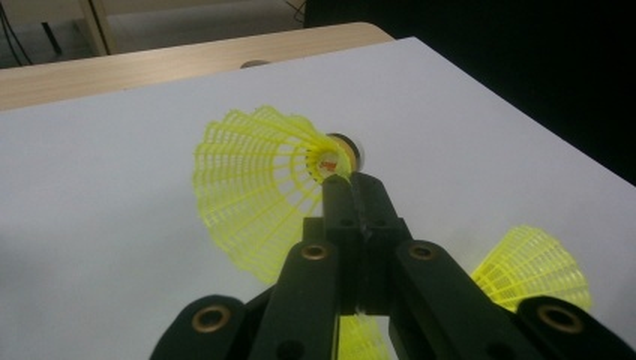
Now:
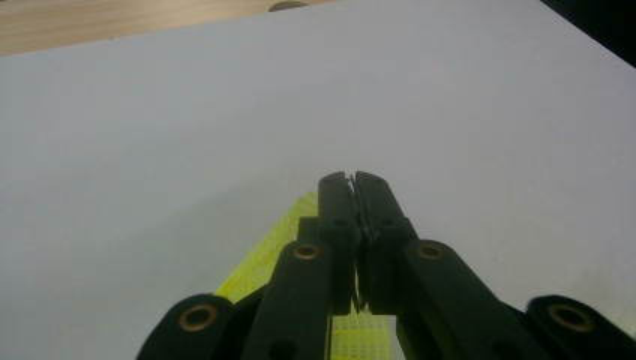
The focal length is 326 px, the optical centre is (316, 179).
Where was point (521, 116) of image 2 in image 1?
[423, 135]
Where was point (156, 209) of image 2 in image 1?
[164, 198]
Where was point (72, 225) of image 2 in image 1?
[106, 210]
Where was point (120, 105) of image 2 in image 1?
[134, 134]
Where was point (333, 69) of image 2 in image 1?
[287, 107]
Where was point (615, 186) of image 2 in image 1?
[486, 178]
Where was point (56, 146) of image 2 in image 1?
[90, 161]
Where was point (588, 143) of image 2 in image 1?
[470, 151]
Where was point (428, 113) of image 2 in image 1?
[355, 134]
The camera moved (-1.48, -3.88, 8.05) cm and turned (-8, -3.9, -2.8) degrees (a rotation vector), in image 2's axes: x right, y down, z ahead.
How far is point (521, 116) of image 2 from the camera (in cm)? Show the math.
Match in image 1: (423, 135)
Lens distortion: small
Without the rotation = (423, 135) rotated by (8, 3.9, 2.8) degrees = (455, 92)
Parallax in x = 455 - 521 = -66 px
Pixels from centre = 455 - 316 = 139 px
Depth = (focal length * move right - pixels from centre * move ahead) / parallax = (326 * (-1.48) - 139 * 8.05) / (-66) = (-482.48 - 1118.95) / (-66) = -1601.43 / (-66) = 24.3 cm
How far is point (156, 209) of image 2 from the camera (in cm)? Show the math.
Match in image 1: (164, 198)
Lens distortion: small
Without the rotation = (164, 198) rotated by (8, 3.9, 2.8) degrees = (190, 146)
Parallax in y = 146 - 209 = -63 px
Pixels from centre = 146 - 179 = -33 px
Depth = (focal length * move down - pixels from centre * move ahead) / parallax = (326 * (-3.88) - (-33) * 8.05) / (-63) = (-1264.88 - (-265.65)) / (-63) = -999.23 / (-63) = 15.9 cm
